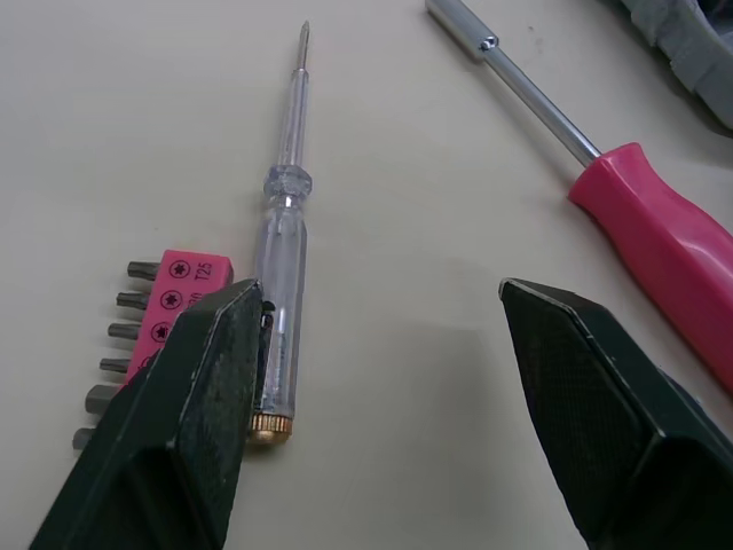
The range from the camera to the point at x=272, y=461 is 0.093 m.
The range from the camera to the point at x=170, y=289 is 0.099 m.
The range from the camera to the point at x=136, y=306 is 0.103 m.
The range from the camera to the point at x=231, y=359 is 0.073 m.
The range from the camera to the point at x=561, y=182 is 0.127 m.
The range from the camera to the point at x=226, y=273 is 0.102 m.
